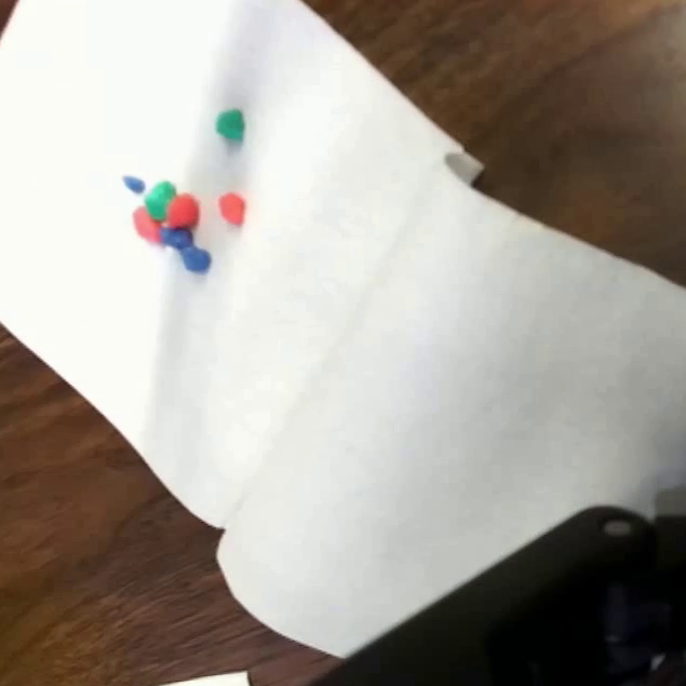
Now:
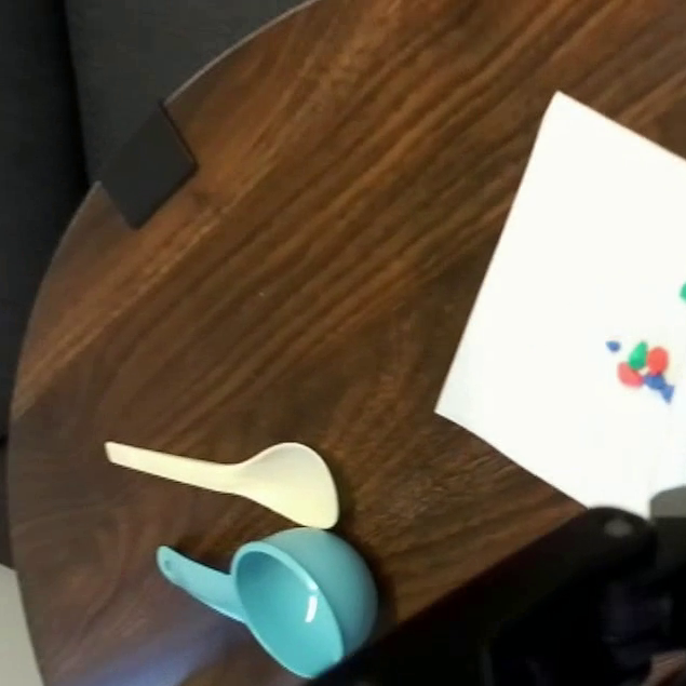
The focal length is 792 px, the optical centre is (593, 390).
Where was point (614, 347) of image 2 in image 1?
[134, 185]
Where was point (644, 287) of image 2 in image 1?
[165, 102]
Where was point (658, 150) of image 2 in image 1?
out of view
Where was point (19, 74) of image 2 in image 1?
out of view
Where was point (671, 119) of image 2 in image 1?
out of view
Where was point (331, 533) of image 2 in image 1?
out of view
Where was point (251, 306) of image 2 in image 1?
out of view
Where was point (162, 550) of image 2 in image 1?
out of view
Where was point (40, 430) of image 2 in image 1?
out of view
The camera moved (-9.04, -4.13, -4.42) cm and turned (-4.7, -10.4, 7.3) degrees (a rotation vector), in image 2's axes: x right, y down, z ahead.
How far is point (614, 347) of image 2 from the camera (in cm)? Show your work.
Same point in image 1: (134, 185)
Lens distortion: small
With the camera's turn undone = (134, 185) rotated by (4.7, 10.4, -7.3) degrees = (278, 183)
Shift in x = 278 - 614 = -336 px
Pixels from centre = 278 - 593 = -315 px
Depth = (focal length * move right - pixels from centre * move ahead) / shift = (792 * (-9.04) - (-315) * (-4.42)) / (-336) = (-7159.68 - 1392.3) / (-336) = -8551.98 / (-336) = 25.5 cm
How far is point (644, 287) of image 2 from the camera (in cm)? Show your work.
Same point in image 1: (165, 102)
Lens distortion: small
With the camera's turn undone = (165, 102) rotated by (4.7, 10.4, -7.3) degrees = (292, 99)
Shift in x = 292 - 644 = -352 px
Pixels from centre = 292 - 593 = -301 px
Depth = (focal length * move right - pixels from centre * move ahead) / shift = (792 * (-9.04) - (-301) * (-4.42)) / (-352) = (-7159.68 - 1330.42) / (-352) = -8490.1 / (-352) = 24.1 cm
